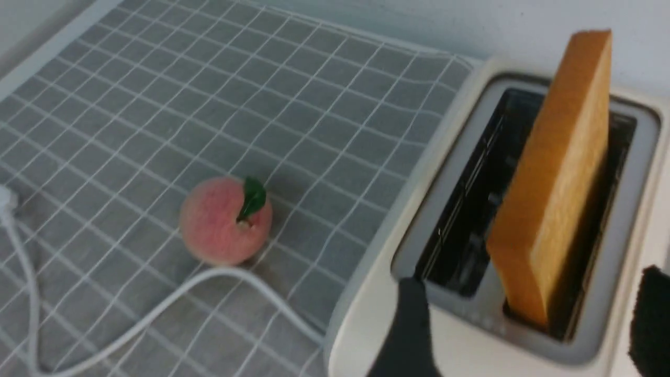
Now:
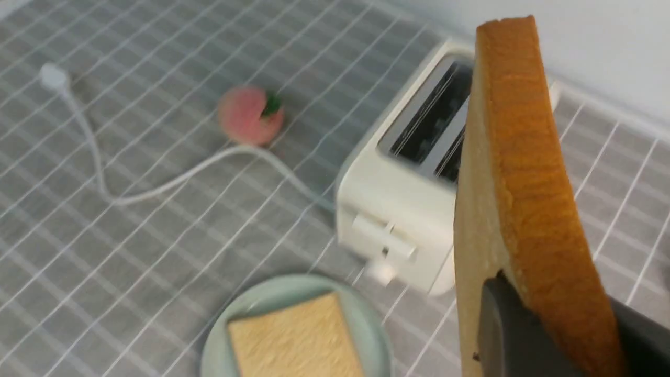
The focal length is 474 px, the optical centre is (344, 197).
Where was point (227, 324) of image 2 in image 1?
out of view
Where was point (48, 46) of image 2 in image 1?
[1, 159]
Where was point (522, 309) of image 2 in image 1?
on the gripper
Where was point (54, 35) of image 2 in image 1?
[9, 145]
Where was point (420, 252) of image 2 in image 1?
out of view
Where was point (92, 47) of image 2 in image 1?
[48, 152]
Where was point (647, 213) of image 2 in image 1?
out of view
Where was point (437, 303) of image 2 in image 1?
out of view
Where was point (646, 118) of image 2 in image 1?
out of view
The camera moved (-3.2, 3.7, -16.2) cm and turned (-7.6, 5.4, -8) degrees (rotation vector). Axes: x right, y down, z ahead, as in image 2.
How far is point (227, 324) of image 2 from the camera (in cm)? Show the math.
Match in image 1: out of view, so can't triangulate
Estimated depth ≈ 49.4 cm
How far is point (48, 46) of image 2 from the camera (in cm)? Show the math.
Match in image 1: (1, 159)
Lens distortion: small
Without the rotation = (1, 159) rotated by (7.6, -5.4, 8) degrees = (-69, 33)
Parallax in x = -69 - 48 = -117 px
Pixels from centre = -69 - 344 = -413 px
Depth = (focal length × move right - pixels from centre × move ahead) / parallax = (474 × (-3.2) - (-413) × (-16.2)) / (-117) = (-1516.8 - 6690.6) / (-117) = -8207.4 / (-117) = 70.1 cm
